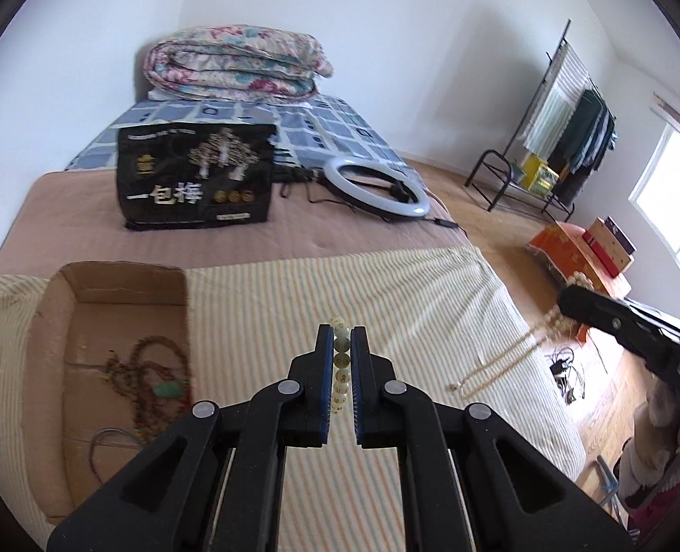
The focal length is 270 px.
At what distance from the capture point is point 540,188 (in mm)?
1743

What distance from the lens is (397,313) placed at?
0.362 m

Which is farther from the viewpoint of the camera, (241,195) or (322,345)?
(241,195)

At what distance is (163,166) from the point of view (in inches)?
11.41

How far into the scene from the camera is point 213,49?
64.3 cm

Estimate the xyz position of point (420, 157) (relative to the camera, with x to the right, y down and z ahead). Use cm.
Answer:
(61.2, -88.8, 187.0)

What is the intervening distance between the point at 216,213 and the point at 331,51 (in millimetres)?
1393

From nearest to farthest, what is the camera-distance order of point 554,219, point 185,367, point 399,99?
1. point 185,367
2. point 399,99
3. point 554,219

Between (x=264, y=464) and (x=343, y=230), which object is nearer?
(x=264, y=464)

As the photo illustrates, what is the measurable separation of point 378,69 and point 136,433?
1.811 m

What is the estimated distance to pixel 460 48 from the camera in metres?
1.191

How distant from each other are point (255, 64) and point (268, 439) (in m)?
1.122

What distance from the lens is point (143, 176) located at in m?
0.281

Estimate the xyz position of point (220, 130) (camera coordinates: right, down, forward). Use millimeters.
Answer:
(-157, -191, 299)

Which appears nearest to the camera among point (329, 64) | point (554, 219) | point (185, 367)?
point (185, 367)

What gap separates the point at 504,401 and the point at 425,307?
191 mm

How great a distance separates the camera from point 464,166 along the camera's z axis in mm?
2018

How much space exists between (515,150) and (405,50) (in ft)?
3.888

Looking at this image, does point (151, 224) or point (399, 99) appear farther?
point (399, 99)

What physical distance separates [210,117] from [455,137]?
1.785 meters

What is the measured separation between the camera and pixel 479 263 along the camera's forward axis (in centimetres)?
52.4

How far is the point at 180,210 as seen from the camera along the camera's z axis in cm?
33.3

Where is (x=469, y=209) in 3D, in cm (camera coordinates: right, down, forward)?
(83.0, -41.9, 158.4)
